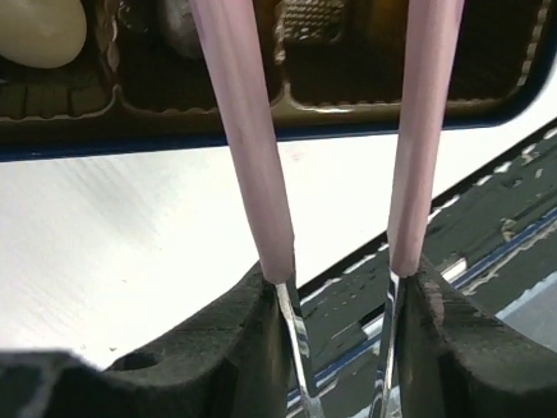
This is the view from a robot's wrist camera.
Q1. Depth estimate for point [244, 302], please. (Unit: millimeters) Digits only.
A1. 102

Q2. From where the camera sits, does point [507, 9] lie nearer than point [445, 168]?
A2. yes

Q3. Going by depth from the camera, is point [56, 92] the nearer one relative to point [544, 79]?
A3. yes

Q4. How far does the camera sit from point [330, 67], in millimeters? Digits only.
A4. 167

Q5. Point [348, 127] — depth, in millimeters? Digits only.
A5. 158

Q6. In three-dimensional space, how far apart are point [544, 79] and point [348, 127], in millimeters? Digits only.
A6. 71

